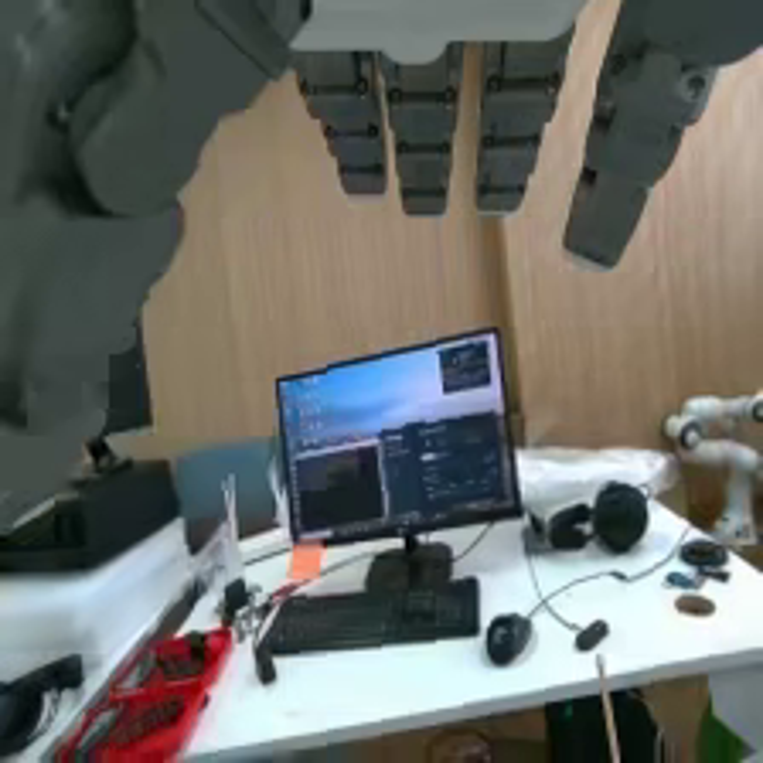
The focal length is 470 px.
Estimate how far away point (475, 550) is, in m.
1.130
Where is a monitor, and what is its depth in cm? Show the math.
Pixel: (400, 447)
Edge pixels: (285, 454), (507, 423)
Size in the image = sqrt((507 - 285)^2 + (454 - 423)^2) = 224 px
Real size: about 52.8 cm
Distance from the camera = focal length * real size / size in the image = 470 * 52.8 / 224 = 110.8 cm
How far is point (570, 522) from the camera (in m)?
1.080
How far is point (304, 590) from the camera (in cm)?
112.5
